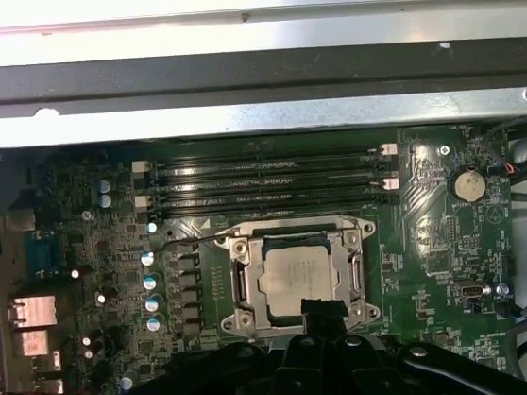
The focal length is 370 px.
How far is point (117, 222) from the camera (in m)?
0.237
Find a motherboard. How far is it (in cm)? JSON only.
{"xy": [172, 249], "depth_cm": 23.9}
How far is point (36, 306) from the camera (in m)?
0.208
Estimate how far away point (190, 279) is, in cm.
23.4
